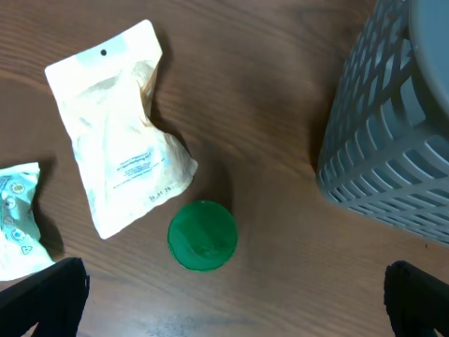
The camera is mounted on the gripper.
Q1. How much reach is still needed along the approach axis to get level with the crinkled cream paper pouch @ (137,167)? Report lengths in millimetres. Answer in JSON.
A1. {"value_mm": 231}

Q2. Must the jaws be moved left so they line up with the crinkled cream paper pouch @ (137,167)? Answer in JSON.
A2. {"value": true}

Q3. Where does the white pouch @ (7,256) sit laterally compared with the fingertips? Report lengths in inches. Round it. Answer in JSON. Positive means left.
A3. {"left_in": 9}

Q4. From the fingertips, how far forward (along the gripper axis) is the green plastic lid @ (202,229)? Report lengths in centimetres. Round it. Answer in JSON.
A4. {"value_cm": 16}

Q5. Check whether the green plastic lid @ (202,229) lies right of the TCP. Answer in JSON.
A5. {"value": false}

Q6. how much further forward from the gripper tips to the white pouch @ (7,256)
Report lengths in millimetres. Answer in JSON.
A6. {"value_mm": 156}

